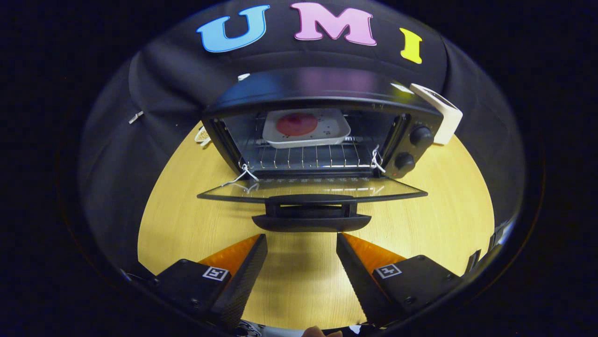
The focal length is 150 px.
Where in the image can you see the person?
(320, 332)

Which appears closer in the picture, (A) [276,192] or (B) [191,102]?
(A) [276,192]

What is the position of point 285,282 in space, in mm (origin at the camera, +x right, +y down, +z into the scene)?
(-28, 192, 180)

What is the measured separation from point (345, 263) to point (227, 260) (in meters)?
0.099

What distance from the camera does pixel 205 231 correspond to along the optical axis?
24.1 centimetres

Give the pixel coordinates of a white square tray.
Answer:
[327, 128]

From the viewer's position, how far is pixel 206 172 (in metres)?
0.333

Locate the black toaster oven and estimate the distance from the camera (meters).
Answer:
(322,100), 0.141 meters

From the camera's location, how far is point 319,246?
21.6cm

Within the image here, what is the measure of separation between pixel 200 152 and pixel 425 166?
0.620 metres

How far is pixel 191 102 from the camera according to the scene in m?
0.552

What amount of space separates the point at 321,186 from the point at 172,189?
410 mm

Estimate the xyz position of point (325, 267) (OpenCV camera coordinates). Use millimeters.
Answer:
(34, 164, 193)

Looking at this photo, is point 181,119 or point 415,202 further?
point 181,119

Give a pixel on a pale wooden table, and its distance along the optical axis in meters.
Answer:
(187, 224), 0.251 meters

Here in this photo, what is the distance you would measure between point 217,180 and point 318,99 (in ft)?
0.969

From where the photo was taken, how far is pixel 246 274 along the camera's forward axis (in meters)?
0.079

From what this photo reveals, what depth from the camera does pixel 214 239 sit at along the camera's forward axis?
0.231 meters

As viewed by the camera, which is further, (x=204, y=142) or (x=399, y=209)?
(x=204, y=142)

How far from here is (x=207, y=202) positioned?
28.1 centimetres

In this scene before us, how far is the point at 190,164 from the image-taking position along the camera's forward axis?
14.38 inches
